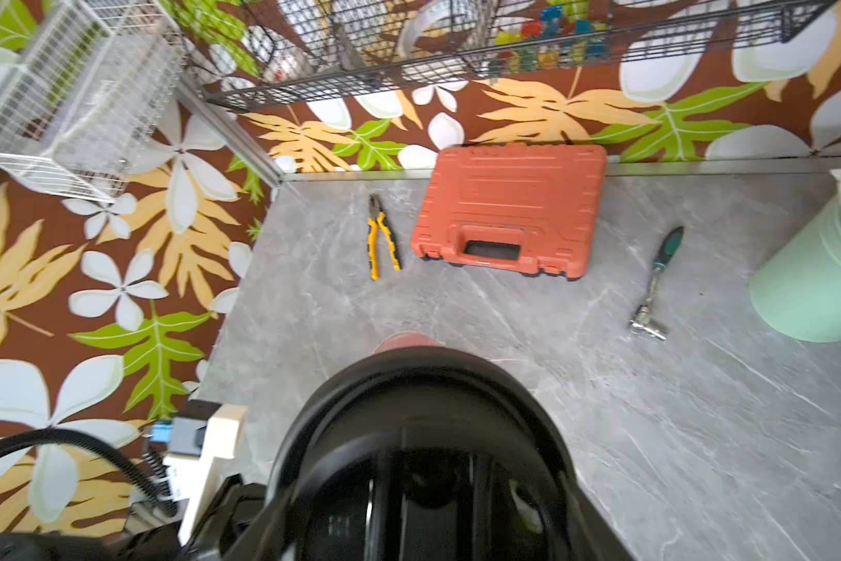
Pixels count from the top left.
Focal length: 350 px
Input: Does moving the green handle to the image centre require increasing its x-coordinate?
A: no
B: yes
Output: A
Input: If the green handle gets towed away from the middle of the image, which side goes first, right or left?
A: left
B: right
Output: B
